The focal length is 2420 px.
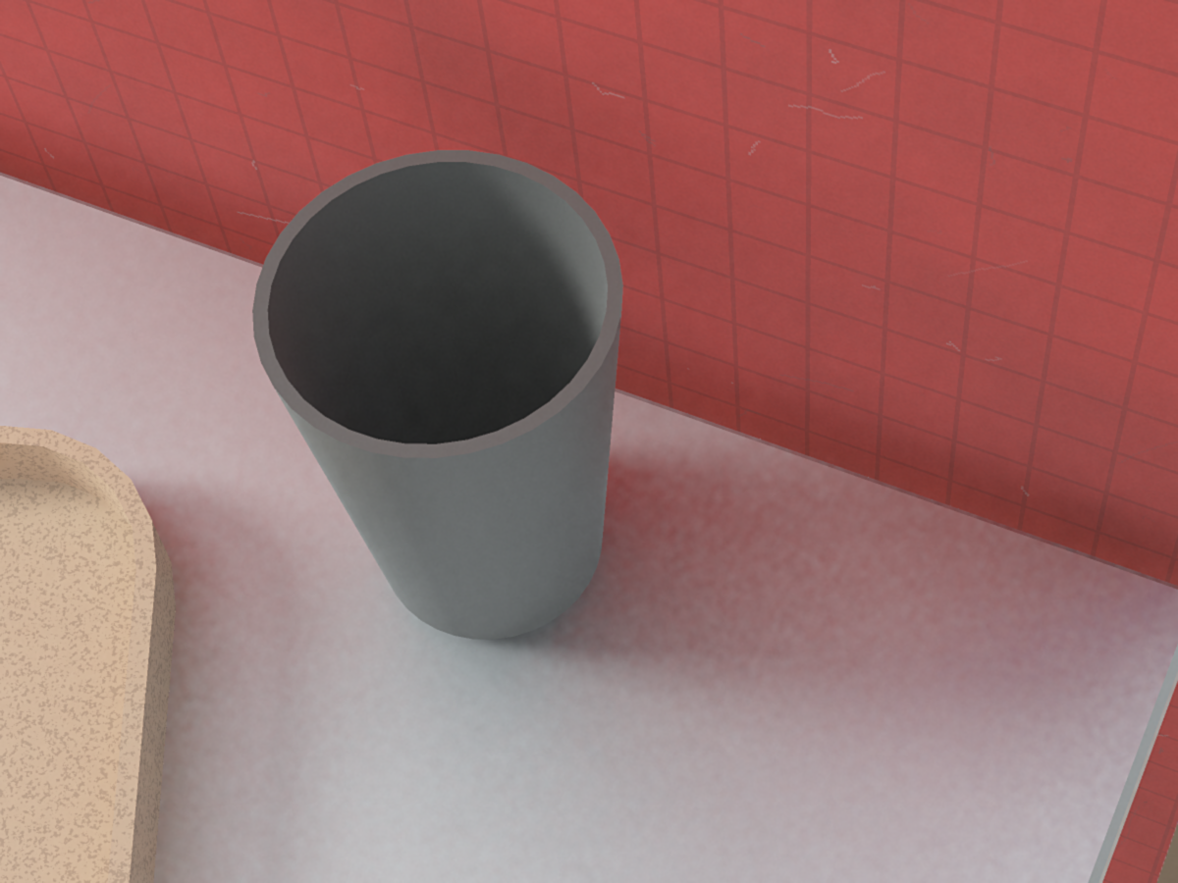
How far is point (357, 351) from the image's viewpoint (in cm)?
51.8

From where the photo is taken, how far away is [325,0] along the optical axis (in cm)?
52.3

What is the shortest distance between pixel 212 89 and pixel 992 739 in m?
0.236

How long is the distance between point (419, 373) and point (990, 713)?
0.477 ft

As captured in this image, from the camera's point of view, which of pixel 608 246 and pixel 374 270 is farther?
pixel 374 270

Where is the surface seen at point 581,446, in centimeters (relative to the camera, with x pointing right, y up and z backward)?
(-0.1, -0.1, -48.0)

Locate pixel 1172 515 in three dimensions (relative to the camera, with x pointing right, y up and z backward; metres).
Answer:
(0.131, -0.017, -0.546)

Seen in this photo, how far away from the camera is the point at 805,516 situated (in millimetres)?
553

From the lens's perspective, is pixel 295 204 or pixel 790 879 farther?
pixel 295 204

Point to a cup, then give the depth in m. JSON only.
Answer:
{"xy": [452, 353], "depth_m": 0.536}

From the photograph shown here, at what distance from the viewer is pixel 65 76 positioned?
0.601 metres

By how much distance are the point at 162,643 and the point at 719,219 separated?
15.5 centimetres

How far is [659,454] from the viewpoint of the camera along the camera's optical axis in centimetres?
56.4

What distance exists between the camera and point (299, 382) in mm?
489

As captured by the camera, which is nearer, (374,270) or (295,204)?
(374,270)

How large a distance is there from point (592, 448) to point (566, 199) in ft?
0.165

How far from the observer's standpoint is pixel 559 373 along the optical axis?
0.530 m

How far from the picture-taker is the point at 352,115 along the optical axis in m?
0.557
